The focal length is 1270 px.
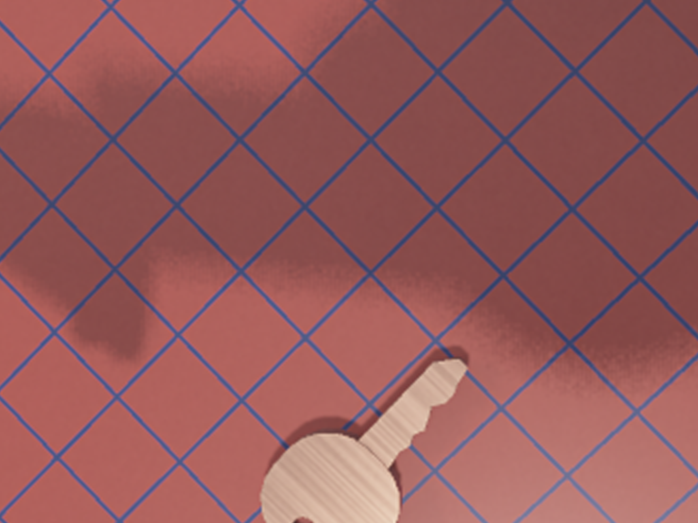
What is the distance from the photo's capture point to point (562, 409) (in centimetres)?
18.9

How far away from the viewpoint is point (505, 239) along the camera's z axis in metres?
0.189

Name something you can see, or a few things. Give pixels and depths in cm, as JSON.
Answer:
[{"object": "key", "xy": [352, 477], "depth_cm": 19.2}]

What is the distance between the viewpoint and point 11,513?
20.5 cm

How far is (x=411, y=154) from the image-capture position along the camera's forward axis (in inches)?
7.50
